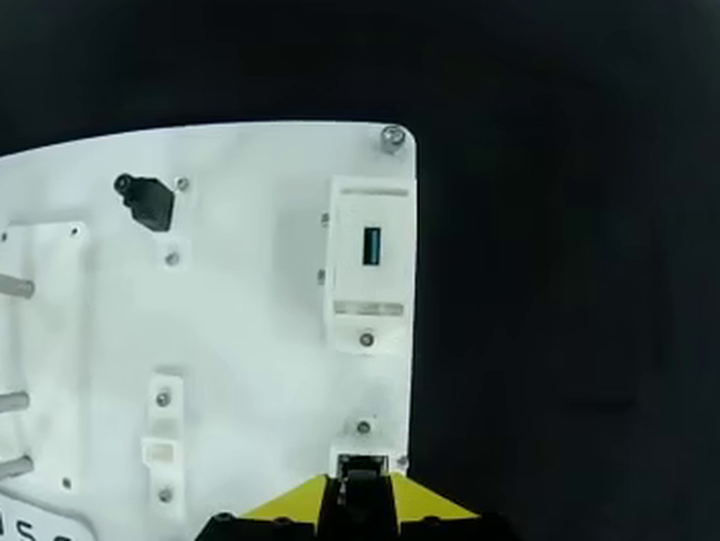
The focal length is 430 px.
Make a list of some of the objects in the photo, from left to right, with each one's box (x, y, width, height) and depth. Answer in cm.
- black connector: [114, 173, 61, 59]; 12.4 cm
- metal peg: [380, 126, 27, 29]; 15.7 cm

